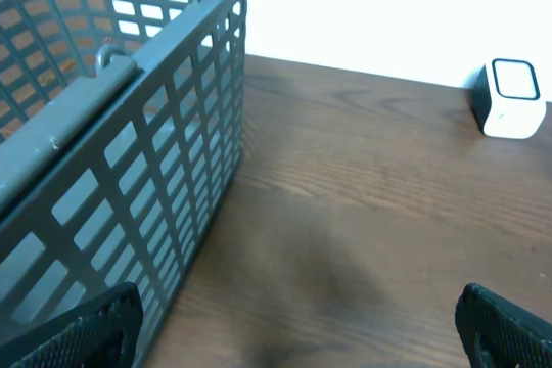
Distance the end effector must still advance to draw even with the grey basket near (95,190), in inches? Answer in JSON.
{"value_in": 2.6}
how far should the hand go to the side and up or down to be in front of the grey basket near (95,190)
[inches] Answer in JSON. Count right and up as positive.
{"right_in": -3.7, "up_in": 0.1}
